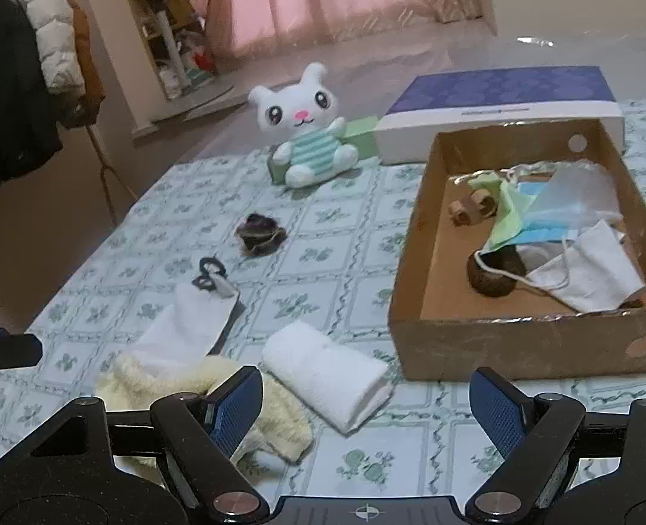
1. Which of the cardboard box at (535, 339) and point (162, 246) is the camera farther from?
Point (162, 246).
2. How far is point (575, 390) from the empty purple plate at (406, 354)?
There isn't an empty purple plate in this view.
3. I'd like the distance from the camera to the rolled white towel.
33.2 centimeters.
4. Depth to point (436, 166), please.
51.1 centimeters.
